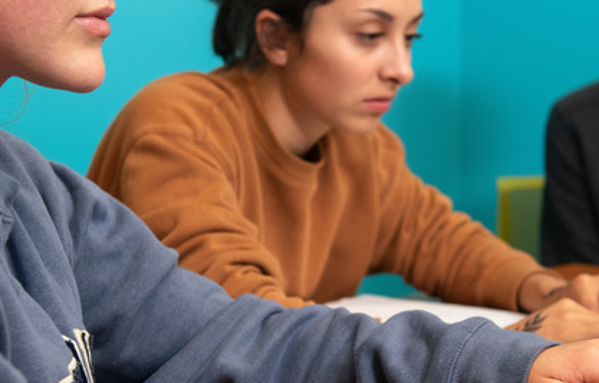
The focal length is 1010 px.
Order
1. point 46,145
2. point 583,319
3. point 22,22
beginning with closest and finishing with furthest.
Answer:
point 22,22
point 583,319
point 46,145

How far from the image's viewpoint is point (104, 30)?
31.0 inches

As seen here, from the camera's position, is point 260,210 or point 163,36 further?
point 163,36

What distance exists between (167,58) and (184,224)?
914 mm

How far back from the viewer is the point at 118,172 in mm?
1462

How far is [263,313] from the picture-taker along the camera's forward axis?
0.95m

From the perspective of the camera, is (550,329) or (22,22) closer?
(22,22)

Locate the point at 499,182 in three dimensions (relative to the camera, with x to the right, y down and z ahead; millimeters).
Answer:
(547, -24, 2744)

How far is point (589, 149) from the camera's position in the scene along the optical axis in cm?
233

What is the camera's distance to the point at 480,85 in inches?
126

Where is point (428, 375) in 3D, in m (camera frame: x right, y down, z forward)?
(0.10, 0.15, 0.80)

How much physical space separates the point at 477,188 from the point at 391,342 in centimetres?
245

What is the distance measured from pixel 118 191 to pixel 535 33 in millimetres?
1961

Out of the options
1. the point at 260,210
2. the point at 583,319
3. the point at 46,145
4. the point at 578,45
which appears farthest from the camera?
the point at 578,45

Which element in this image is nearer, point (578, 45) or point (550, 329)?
point (550, 329)

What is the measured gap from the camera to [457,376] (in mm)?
792

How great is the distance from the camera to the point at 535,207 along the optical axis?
274cm

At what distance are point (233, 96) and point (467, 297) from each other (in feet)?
1.65

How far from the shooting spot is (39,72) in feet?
2.52

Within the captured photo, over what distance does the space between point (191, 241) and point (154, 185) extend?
0.43ft

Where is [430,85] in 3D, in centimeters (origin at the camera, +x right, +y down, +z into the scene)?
(40, -33, 311)

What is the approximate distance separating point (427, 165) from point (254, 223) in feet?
5.43

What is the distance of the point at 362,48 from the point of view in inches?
63.8
